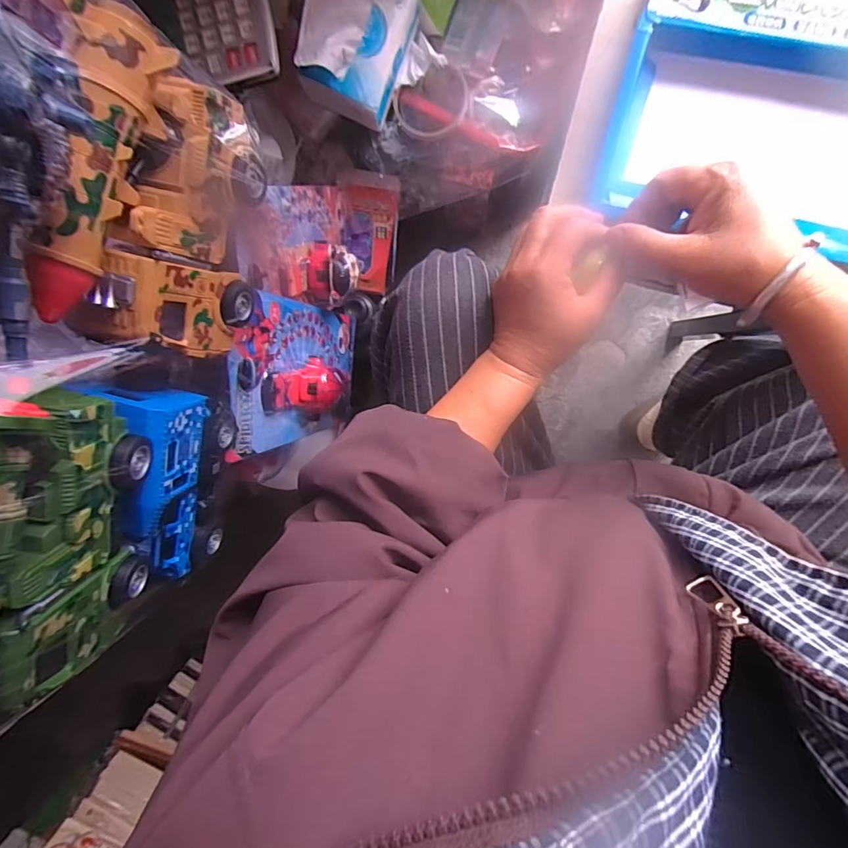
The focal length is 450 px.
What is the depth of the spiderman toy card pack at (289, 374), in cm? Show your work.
Edge pixels: (261, 291), (261, 454)
Physical span: about 17.1 cm
Span in pixels = 454 - 291 = 163 px
Depth = focal length * physical span / span in pixels = 450 * 17.1 / 163 = 47.2 cm
